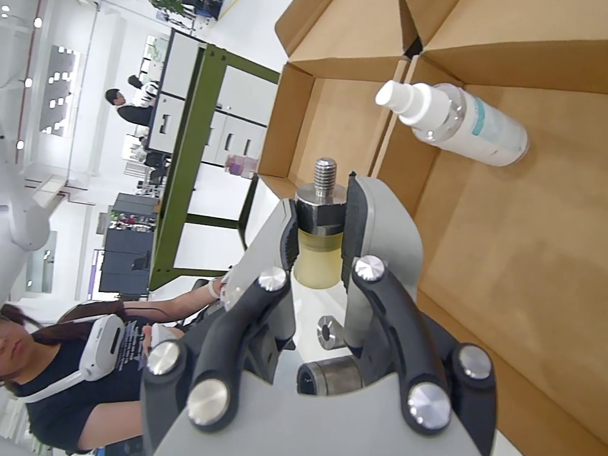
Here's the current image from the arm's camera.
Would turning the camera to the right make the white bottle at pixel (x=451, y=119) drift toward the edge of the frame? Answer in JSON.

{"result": "no"}

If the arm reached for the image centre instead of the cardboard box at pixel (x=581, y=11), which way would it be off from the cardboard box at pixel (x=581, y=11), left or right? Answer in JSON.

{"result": "left"}

